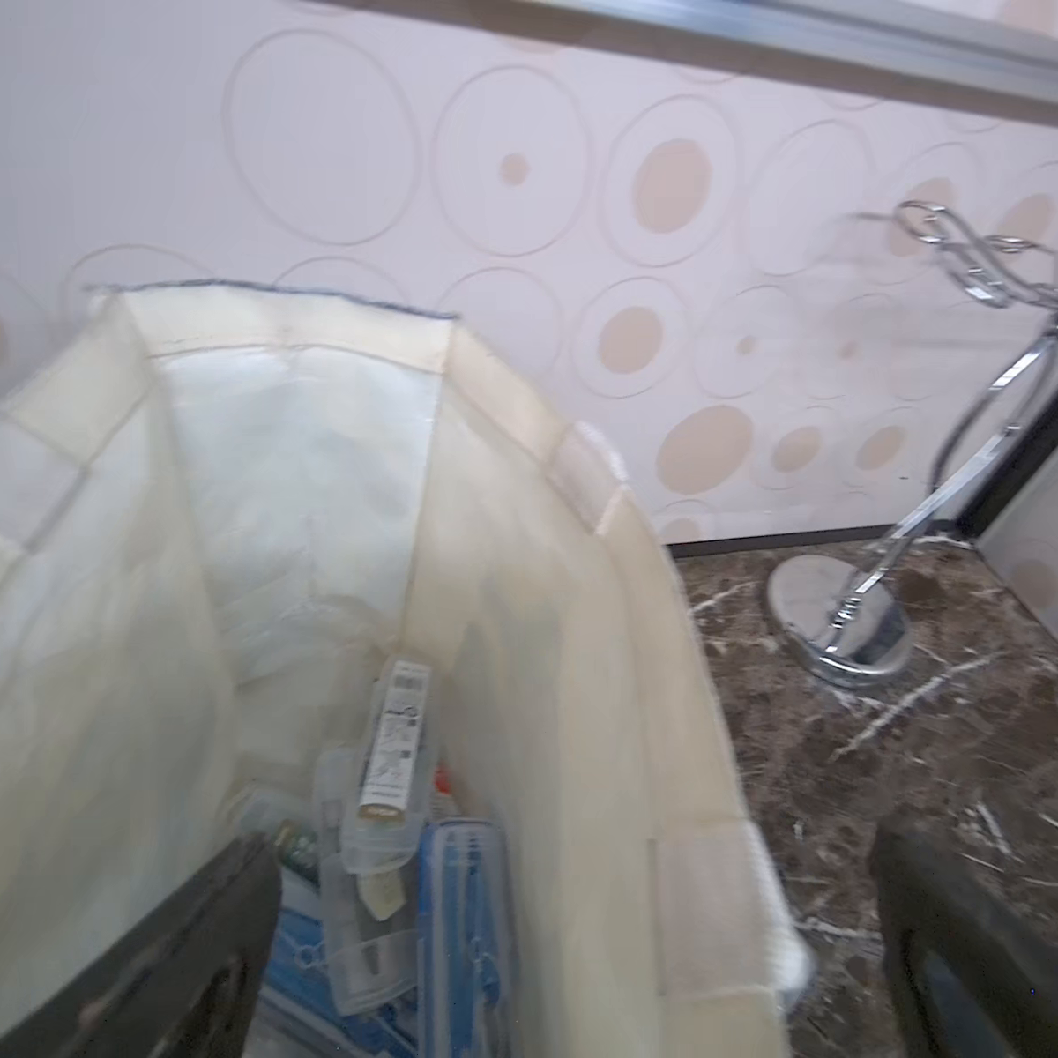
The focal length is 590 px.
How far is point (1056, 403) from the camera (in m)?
0.673
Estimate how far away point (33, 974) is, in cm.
18.7
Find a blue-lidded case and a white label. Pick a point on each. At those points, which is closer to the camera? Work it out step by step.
Blue-lidded case: at (466, 953), depth ≈ 29.8 cm
White label: at (390, 769), depth ≈ 34.2 cm
Compare the depths: 29.8 < 34.2
Answer: blue-lidded case
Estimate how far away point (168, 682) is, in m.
0.279
